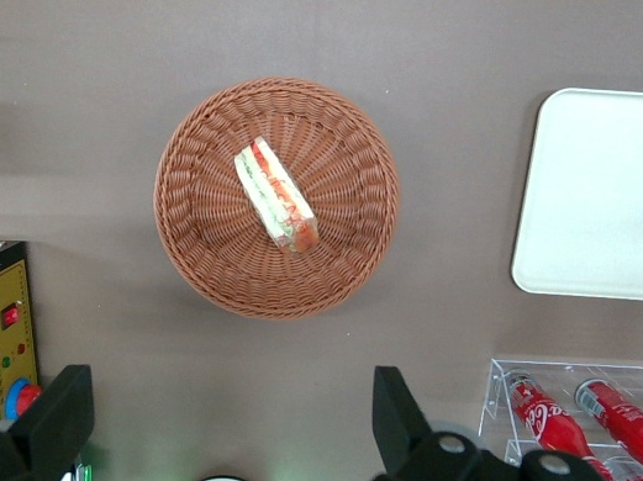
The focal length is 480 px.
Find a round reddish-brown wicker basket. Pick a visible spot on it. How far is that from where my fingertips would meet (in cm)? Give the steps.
Where the fingertips would meet: at (236, 373), depth ≈ 16.3 cm
Round reddish-brown wicker basket: at (198, 242), depth ≈ 62.3 cm
Ahead = object depth - fingertip depth = 62.3 - 16.3 = 46.0 cm
Right of the fingertips ≈ -8.4 cm
Down from the fingertips ≈ -2.3 cm
Total distance = sqrt(ahead^2 + right^2 + down^2) = sqrt(46.0^2 + (-8.4)^2 + (-2.3)^2) = 46.8 cm
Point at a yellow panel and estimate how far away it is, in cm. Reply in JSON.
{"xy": [3, 324], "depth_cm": 59.3}
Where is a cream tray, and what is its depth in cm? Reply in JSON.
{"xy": [597, 195], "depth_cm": 61.1}
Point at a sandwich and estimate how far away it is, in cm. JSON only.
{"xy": [277, 195], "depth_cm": 52.7}
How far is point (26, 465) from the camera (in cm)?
10.8
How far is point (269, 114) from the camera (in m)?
0.590
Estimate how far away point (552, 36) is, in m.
0.575
